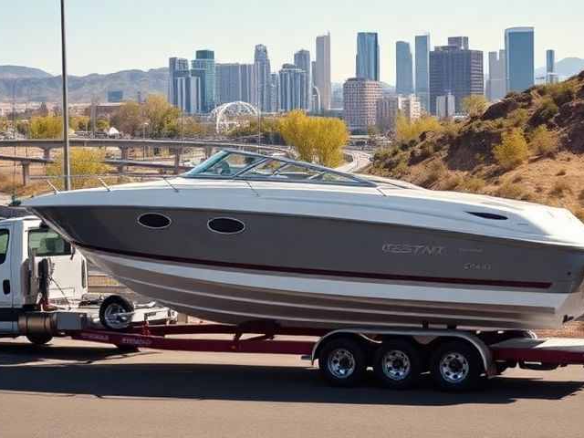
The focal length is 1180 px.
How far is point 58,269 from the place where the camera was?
61.6ft

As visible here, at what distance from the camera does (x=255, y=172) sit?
16121 millimetres

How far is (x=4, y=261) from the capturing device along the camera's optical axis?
18.5 meters

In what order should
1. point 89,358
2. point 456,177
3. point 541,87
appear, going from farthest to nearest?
point 541,87
point 456,177
point 89,358

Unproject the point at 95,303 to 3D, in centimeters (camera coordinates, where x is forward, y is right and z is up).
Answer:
(1897, -315, -135)

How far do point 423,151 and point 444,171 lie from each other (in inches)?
323

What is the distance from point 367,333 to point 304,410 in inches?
69.6

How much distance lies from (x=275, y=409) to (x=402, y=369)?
77.5 inches

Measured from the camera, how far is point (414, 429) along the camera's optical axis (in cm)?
1248

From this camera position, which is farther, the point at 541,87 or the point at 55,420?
the point at 541,87

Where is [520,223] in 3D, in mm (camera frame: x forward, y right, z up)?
(14388, 2770, -50)

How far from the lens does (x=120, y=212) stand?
16259mm

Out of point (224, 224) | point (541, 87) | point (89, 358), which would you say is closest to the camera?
point (224, 224)

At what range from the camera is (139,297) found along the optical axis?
65.0 ft

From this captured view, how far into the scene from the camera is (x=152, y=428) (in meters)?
12.7

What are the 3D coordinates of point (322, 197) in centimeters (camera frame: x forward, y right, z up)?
(1534, 40, 28)

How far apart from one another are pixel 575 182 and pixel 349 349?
3840 cm

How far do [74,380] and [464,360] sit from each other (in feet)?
17.6

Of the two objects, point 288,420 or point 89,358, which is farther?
point 89,358

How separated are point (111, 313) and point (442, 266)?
545cm

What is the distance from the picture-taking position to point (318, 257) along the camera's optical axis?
15278 mm

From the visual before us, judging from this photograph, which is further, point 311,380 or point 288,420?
point 311,380

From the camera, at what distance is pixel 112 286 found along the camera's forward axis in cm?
2560
